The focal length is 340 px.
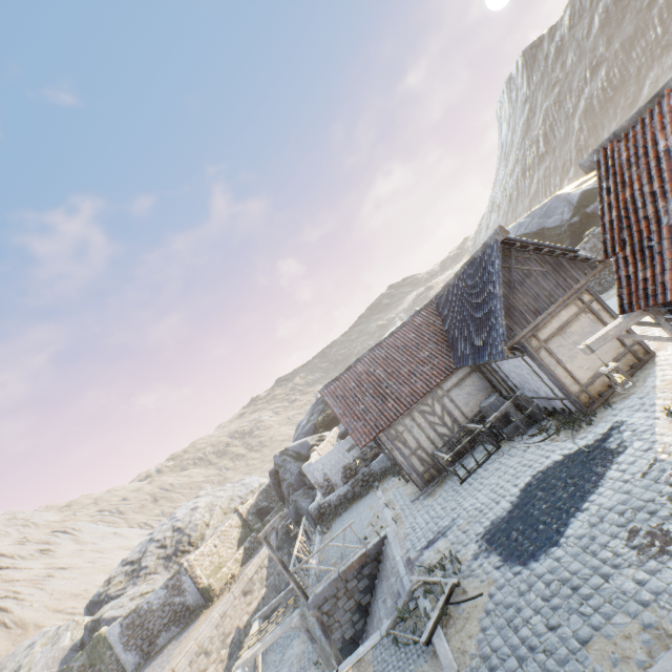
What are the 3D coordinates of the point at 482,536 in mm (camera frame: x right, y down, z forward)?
(3876, 5293, 8891)

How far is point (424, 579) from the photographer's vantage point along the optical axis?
343 inches

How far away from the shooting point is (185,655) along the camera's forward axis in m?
16.9

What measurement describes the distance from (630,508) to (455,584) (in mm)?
4060

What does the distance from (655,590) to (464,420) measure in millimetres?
9221

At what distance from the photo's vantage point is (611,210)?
704cm

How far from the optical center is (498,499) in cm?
980

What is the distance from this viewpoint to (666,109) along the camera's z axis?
592 cm

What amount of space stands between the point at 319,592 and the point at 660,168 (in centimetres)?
1571

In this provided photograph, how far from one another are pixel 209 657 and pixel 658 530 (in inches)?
857

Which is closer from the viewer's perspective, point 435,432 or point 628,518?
point 628,518

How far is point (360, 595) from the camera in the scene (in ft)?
41.8

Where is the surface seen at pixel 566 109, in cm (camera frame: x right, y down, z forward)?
(5397, -5299, 7869)

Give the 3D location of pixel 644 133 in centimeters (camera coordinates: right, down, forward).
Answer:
(586, -384, 639)

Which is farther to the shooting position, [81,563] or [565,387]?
[81,563]

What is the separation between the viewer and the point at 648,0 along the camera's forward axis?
62062mm

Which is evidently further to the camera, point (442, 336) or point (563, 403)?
point (442, 336)

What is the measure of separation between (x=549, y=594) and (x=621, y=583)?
4.05ft

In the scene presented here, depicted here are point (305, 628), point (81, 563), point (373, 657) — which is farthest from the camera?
point (81, 563)

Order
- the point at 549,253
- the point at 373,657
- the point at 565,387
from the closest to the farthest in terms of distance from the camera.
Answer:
the point at 373,657 → the point at 565,387 → the point at 549,253

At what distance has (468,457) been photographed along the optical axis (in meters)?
13.3

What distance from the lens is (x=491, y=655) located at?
19.6 feet

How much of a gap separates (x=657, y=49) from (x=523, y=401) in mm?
87041
